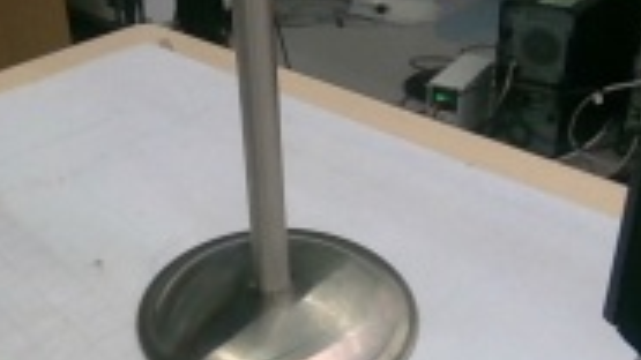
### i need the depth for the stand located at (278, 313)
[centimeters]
40.5

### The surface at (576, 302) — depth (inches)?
16.6

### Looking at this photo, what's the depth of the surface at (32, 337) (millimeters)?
389

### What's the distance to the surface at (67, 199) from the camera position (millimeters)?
514

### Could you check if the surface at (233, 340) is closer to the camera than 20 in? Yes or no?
yes

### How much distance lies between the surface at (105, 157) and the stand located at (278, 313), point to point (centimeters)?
23.3

